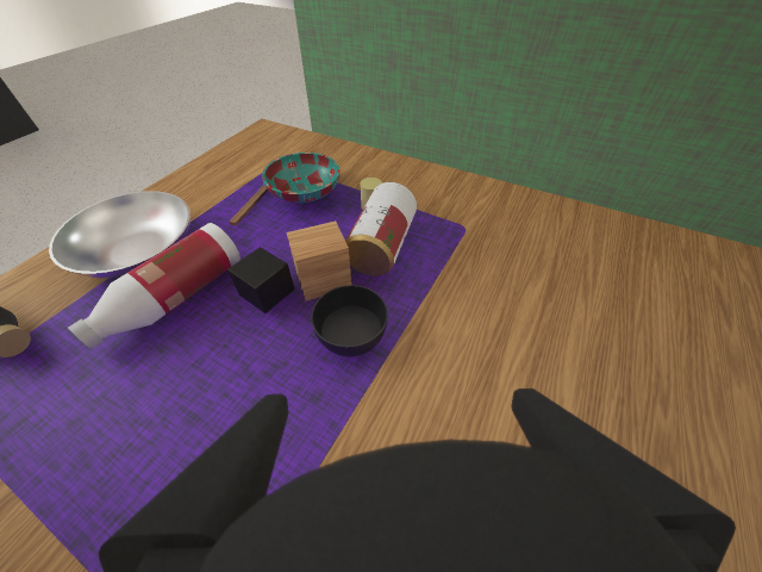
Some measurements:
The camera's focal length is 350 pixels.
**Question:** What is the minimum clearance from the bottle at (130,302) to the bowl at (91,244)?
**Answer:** 0.7 cm

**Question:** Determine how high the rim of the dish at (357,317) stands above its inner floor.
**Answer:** 2.9 cm

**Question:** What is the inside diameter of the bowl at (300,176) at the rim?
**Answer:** 11.0 cm

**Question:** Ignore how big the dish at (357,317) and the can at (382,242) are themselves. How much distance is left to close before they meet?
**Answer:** 4.2 cm

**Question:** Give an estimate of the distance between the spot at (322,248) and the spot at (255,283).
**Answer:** 8.0 cm

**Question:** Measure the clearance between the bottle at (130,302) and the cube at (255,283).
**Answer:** 3.0 cm

